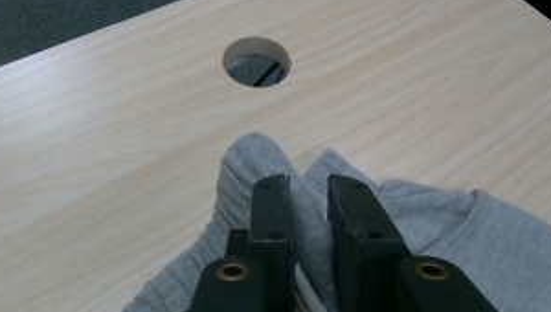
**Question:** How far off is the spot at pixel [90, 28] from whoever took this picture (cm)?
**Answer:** 123.7 cm

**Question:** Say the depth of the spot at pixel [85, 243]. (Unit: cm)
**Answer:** 21.6 cm

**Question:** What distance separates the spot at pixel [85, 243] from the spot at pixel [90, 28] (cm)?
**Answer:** 120.4 cm

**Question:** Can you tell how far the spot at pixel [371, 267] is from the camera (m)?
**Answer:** 0.075 m

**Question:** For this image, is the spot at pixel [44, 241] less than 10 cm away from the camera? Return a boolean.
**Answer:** false

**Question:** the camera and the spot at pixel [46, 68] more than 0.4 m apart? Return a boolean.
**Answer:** false

